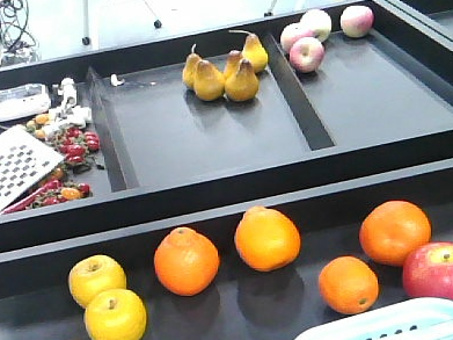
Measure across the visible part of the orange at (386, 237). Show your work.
Actual size ≈ 9.1 cm
Edge pixels: (368, 255), (419, 208)
Size in pixels = √((419 − 368)² + (255 − 208)²) = 69 px
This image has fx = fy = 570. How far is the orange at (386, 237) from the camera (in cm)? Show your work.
Depth = focal length × actual size / size in pixels = 570 × 9.1 / 69 = 75.2 cm
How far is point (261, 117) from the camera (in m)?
1.223
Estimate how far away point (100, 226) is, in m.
0.947
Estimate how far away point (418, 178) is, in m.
0.877
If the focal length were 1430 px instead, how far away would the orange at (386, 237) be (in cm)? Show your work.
Depth = focal length × actual size / size in pixels = 1430 × 9.1 / 69 = 188.6 cm
